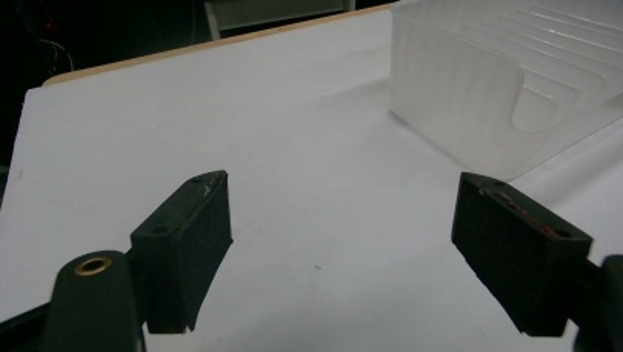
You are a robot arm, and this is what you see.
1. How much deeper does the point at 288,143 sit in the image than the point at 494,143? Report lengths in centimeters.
5.9
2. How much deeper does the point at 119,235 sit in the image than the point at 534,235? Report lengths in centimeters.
14.9
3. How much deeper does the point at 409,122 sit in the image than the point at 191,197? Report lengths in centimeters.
21.3
